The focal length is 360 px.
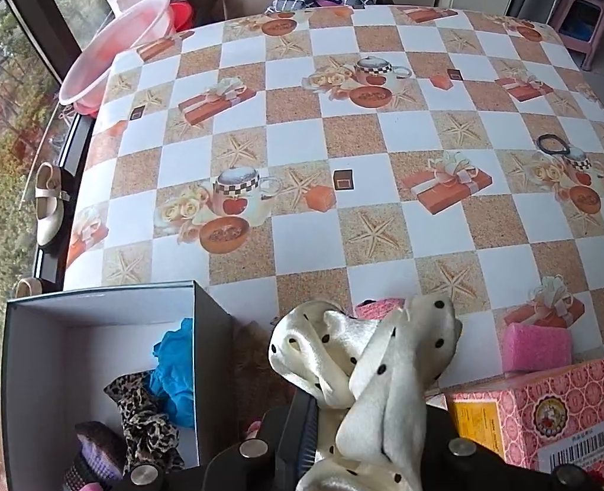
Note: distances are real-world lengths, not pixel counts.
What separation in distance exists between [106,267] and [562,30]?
73.36 inches

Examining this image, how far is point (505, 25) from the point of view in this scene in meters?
0.478

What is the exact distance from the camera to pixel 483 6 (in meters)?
1.131

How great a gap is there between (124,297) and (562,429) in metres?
0.307

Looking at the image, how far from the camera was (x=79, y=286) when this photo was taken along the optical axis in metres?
0.360

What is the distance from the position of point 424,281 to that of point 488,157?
0.181m

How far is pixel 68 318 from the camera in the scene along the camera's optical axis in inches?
12.07

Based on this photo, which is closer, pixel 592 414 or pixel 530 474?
pixel 530 474

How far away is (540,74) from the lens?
440 mm

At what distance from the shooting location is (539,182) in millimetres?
361

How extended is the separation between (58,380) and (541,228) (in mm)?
548

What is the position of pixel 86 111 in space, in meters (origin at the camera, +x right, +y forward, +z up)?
(-0.593, 0.813, 0.373)

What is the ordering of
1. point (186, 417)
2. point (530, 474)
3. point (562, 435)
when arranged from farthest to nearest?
point (186, 417), point (562, 435), point (530, 474)

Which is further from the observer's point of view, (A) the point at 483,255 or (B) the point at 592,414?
(A) the point at 483,255

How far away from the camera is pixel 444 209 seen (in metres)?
0.355

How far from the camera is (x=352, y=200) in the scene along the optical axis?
1.204ft

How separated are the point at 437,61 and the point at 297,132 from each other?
0.791ft

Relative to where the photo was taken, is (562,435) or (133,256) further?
(133,256)

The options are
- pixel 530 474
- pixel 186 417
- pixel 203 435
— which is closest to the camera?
pixel 530 474

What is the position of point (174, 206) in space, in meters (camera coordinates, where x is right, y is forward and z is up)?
(-0.142, 0.385, 0.045)

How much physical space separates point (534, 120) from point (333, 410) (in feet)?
1.591

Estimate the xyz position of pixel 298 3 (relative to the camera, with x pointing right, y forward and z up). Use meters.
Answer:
(-0.032, 0.749, 0.595)

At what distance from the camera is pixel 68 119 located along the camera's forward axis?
1049 millimetres
